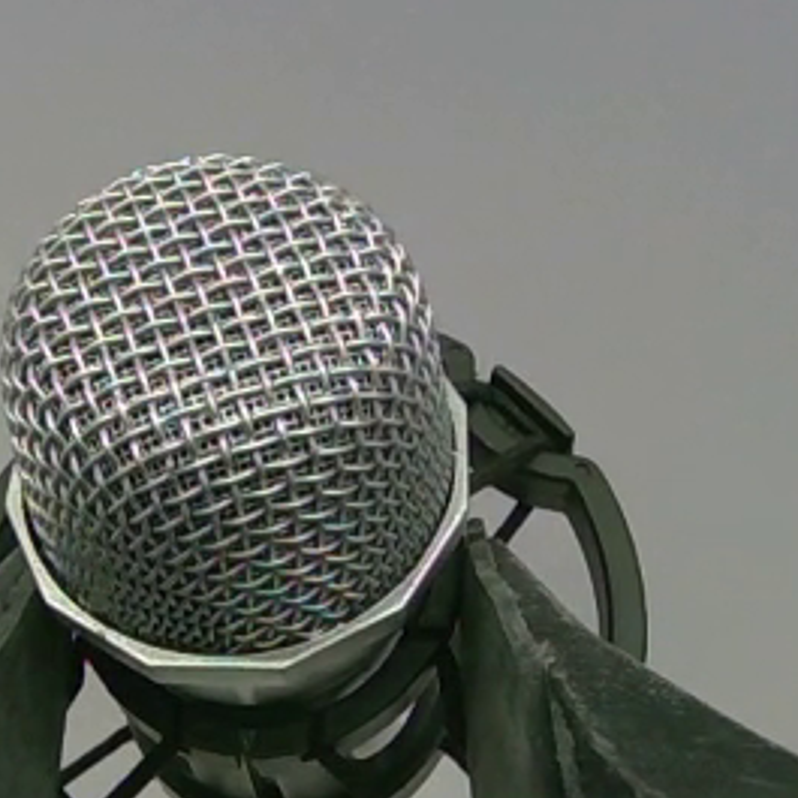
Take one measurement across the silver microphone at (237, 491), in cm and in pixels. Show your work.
Real size ~ 5.8 cm
Endpoints: (222, 157), (247, 705)
Apparent size = sqrt((247 - 222)**2 + (705 - 157)**2) = 549 px
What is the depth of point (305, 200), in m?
0.113
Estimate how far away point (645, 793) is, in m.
0.071
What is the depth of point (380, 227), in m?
0.114
